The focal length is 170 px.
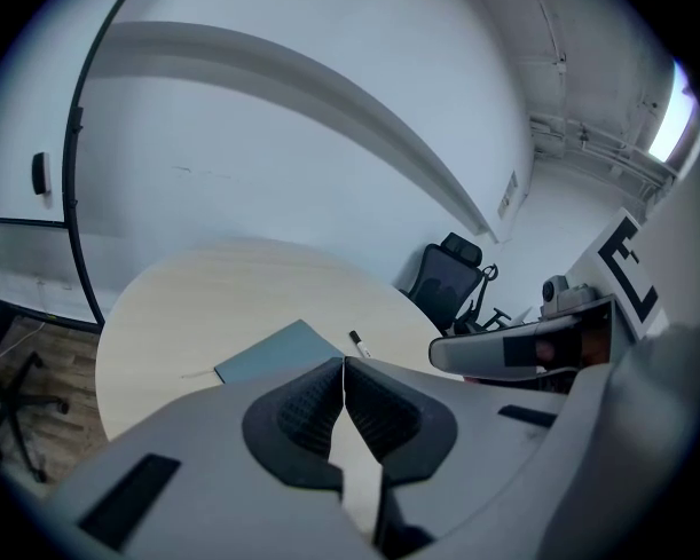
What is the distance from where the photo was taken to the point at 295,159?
2.199 feet

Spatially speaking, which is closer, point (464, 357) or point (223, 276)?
point (464, 357)

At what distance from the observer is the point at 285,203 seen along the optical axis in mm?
765

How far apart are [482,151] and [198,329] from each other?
1.949m

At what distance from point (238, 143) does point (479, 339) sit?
91.6cm

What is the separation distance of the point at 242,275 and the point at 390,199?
95.0 centimetres

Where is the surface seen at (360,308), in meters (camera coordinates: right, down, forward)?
(0.037, 0.104, 0.619)

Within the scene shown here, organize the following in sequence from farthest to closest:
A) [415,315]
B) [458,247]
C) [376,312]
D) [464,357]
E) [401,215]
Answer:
[458,247] → [401,215] → [415,315] → [376,312] → [464,357]

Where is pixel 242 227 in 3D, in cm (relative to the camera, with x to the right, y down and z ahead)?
(-51.5, -25.1, 72.5)

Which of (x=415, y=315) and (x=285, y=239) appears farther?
(x=285, y=239)

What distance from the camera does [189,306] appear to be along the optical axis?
0.325m

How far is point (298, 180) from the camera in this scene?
73.2cm

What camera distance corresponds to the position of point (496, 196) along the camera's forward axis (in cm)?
144.4

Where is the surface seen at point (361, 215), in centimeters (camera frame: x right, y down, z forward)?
(7.1, -38.8, 100.6)

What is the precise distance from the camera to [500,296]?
2.199 m

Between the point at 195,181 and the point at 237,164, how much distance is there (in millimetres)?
200

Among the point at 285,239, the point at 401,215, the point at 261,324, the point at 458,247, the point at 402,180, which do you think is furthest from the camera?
the point at 458,247

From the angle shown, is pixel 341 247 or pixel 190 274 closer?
pixel 190 274

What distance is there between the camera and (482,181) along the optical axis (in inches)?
46.74

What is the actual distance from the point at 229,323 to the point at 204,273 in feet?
0.744

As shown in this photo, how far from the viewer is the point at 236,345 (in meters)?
0.312

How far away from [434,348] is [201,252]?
735 mm

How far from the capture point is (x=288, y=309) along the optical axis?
0.469 meters
